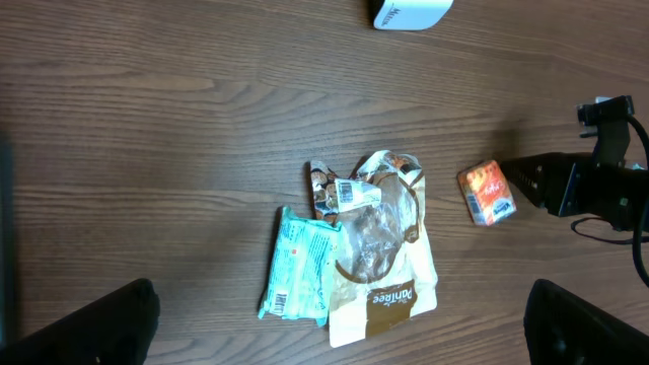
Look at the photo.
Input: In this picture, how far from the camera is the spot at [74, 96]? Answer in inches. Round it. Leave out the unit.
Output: 13
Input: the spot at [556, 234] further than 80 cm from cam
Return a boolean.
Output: False
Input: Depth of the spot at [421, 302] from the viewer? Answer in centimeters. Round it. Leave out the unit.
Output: 43
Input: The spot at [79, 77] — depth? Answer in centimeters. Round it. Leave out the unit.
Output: 33
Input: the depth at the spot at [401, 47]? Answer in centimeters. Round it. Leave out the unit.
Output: 43
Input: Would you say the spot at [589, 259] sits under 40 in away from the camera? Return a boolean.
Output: True
